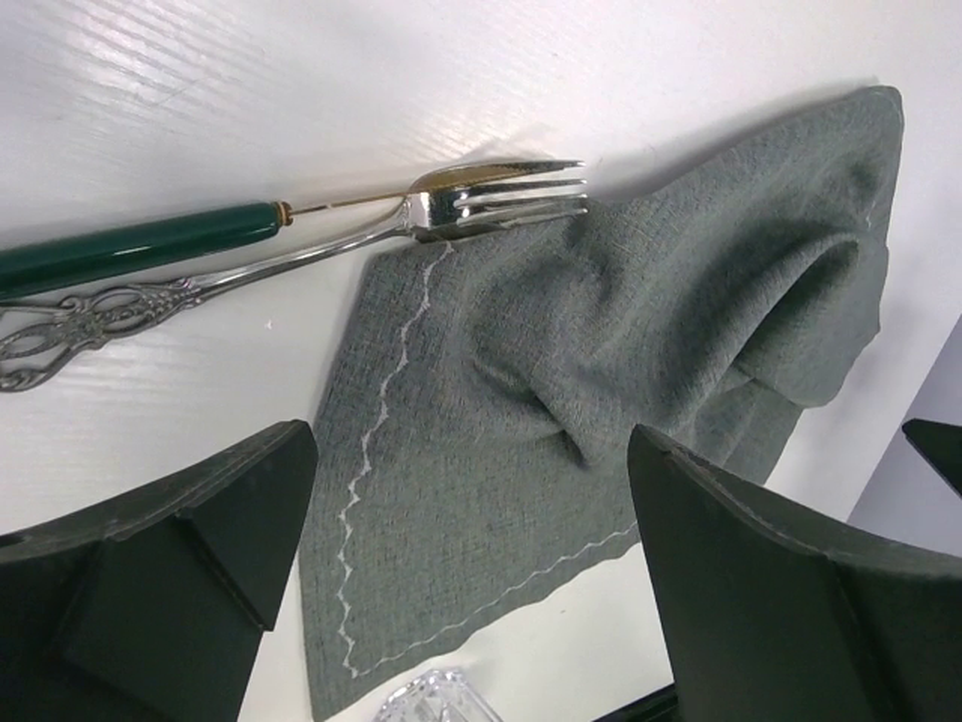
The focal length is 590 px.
**Robot hand: nearer to the silver fork or to the cloth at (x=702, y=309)?**
silver fork

